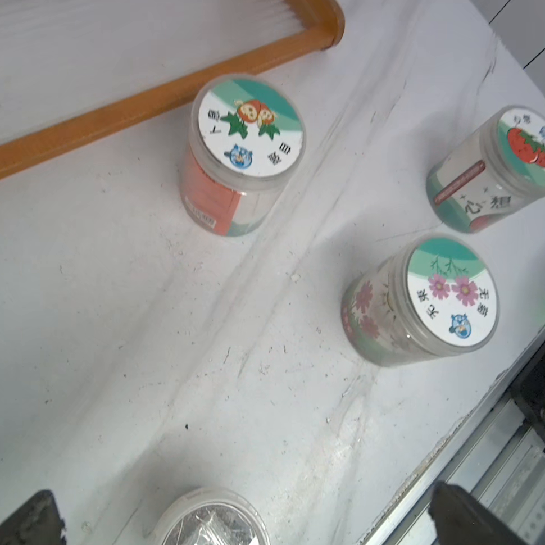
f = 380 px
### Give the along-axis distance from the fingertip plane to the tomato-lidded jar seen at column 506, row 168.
26.5 cm

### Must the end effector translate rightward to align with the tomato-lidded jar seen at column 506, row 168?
Yes

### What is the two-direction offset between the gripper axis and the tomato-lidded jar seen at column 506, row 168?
Right by 22.5 cm / up by 2.9 cm

